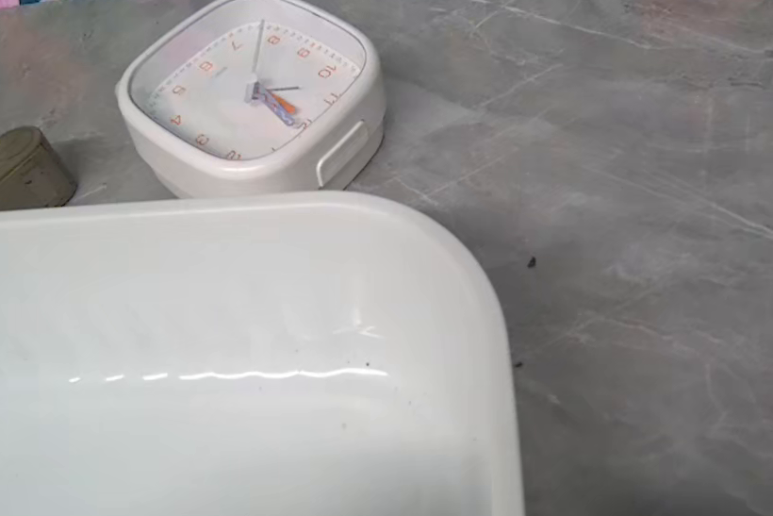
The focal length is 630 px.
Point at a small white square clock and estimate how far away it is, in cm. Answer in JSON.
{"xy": [254, 90], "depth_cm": 25.1}
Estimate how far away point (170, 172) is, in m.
0.24
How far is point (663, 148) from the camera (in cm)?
25.9
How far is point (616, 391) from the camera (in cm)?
19.4
